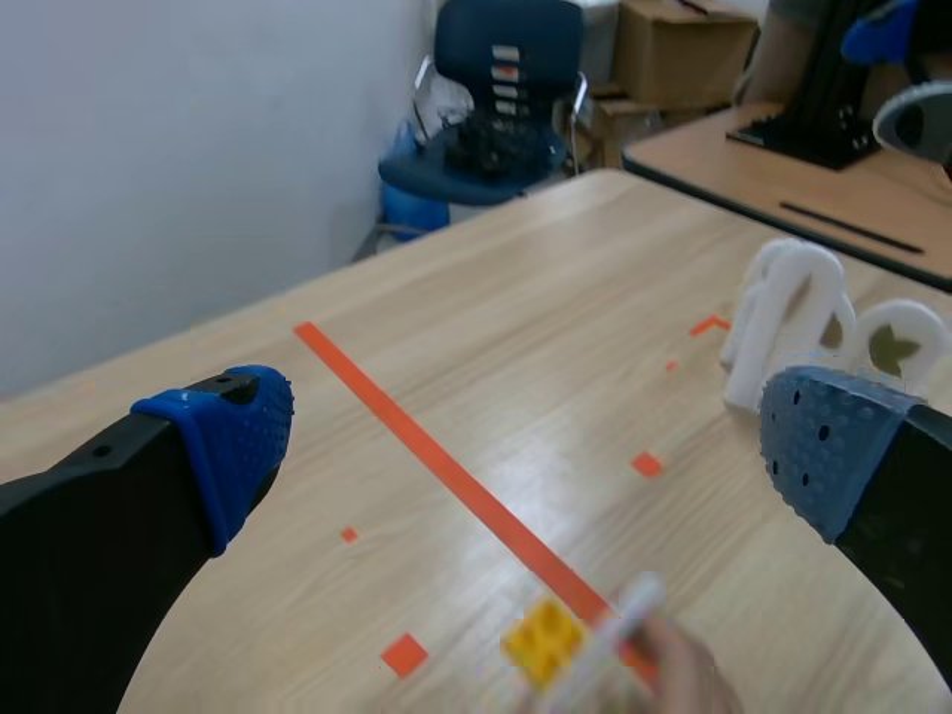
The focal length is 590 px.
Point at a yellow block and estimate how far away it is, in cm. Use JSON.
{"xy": [543, 643], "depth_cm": 33.1}
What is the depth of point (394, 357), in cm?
52.7
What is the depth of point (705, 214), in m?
0.745
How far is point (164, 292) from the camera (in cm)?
104.6
